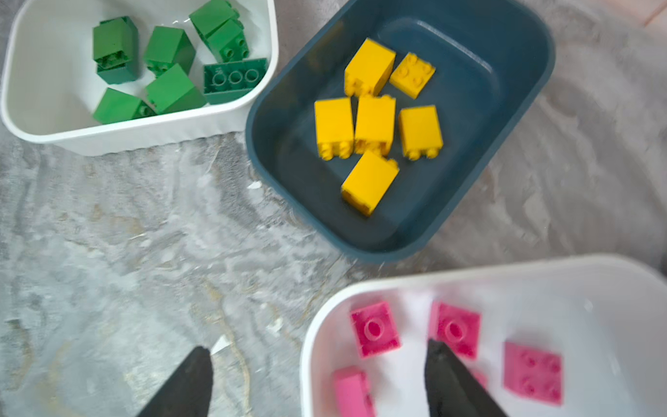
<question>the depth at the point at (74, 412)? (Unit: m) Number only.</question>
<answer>0.268</answer>
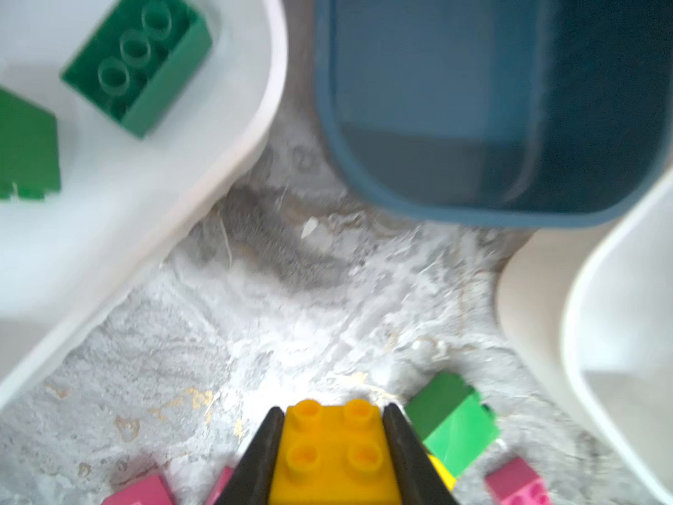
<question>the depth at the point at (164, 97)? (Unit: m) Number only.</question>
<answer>0.145</answer>
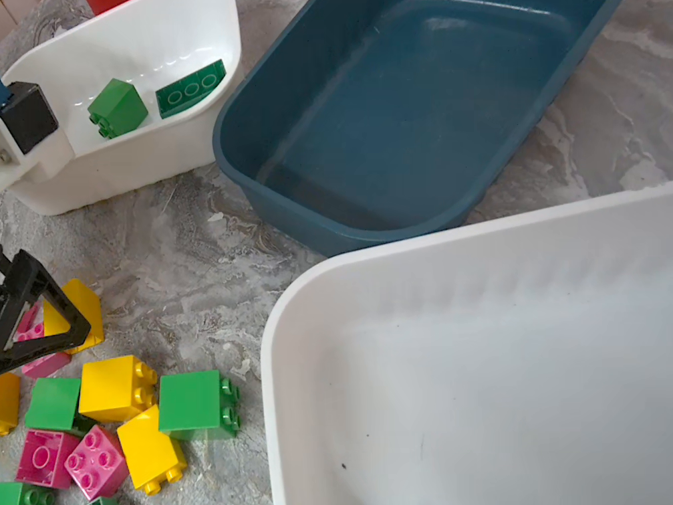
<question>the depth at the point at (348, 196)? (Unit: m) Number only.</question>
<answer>0.332</answer>
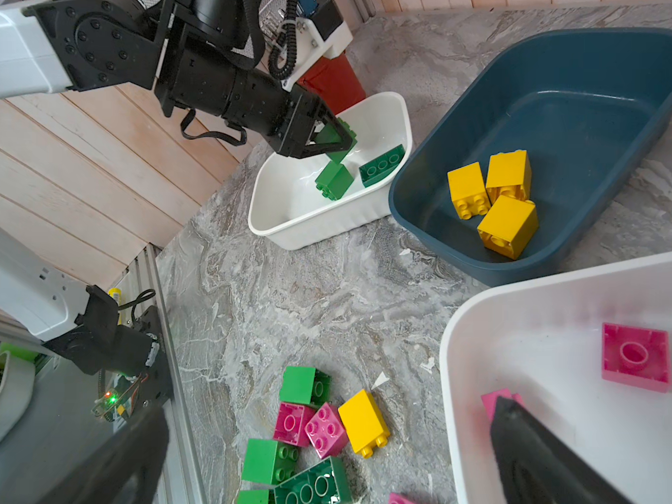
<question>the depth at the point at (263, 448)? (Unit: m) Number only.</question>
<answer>0.321</answer>
